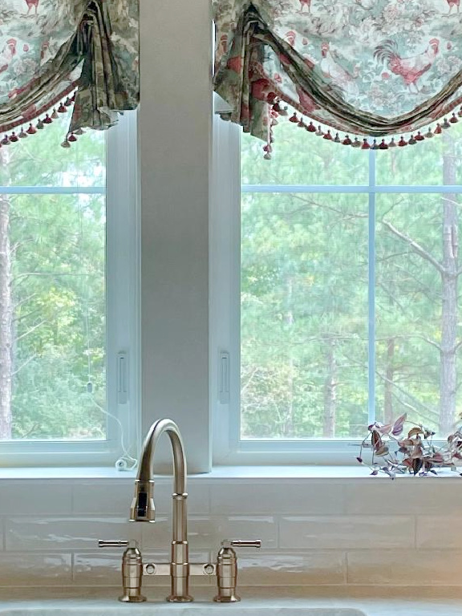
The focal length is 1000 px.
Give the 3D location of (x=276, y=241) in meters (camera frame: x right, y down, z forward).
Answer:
(0.11, -0.16, 2.49)

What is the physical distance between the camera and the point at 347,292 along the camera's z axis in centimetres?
251

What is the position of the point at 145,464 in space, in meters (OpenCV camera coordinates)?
(-0.17, 0.30, 1.92)

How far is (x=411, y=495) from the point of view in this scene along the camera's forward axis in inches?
93.0

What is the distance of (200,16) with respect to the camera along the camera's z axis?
2.35 m

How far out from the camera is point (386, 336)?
8.26ft

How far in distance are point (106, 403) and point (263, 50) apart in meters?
0.93

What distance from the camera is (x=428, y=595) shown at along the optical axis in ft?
7.56

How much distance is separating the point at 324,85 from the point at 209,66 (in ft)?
0.90

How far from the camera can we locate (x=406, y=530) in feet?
7.74

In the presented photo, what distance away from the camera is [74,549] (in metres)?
2.29

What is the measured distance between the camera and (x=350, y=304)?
2514mm

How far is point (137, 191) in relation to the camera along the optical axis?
2390 millimetres

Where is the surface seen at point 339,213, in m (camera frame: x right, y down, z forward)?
(0.27, -0.23, 2.52)

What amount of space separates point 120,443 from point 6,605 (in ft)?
1.56

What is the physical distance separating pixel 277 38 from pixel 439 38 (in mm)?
388

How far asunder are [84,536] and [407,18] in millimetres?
1435

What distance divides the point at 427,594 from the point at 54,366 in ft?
3.38
